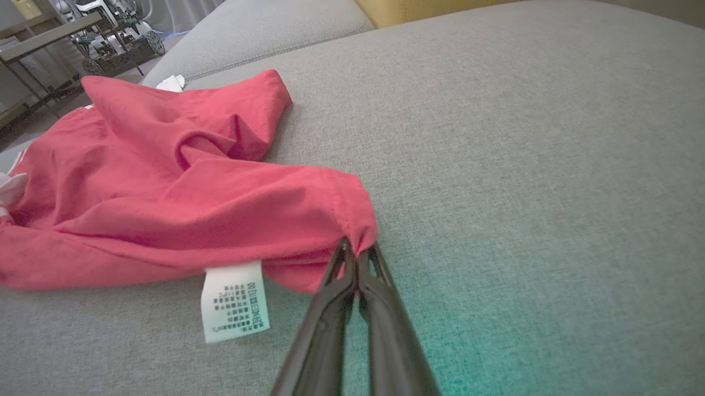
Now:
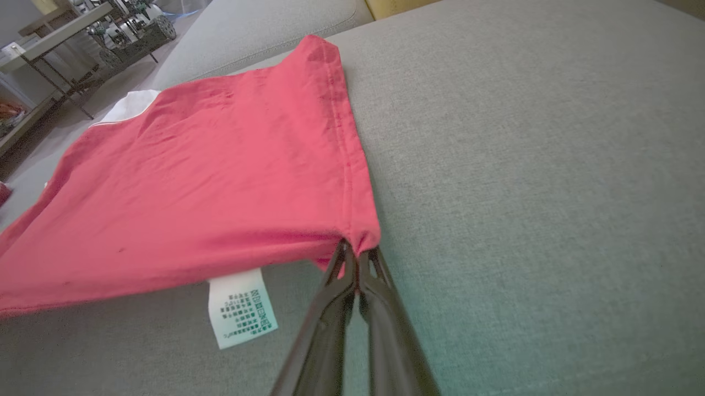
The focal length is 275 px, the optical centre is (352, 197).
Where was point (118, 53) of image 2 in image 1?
[102, 63]
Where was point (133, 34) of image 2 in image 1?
[120, 46]
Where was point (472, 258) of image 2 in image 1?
[576, 232]
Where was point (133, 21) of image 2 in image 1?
[121, 34]
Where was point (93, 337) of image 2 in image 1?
[56, 345]
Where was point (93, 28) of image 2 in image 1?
[78, 37]
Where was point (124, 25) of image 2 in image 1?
[112, 37]
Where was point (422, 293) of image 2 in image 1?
[524, 275]
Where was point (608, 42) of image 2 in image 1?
[644, 39]
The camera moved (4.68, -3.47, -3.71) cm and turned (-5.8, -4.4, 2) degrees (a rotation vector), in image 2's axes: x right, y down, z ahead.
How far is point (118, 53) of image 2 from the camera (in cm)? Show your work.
Match in image 1: (102, 63)
Lens distortion: too large to triangulate
Depth by eye ≈ 223.9 cm
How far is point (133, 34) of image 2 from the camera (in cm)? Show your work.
Match in image 1: (120, 46)
Lens distortion: too large to triangulate
Depth by eye ≈ 225.1 cm
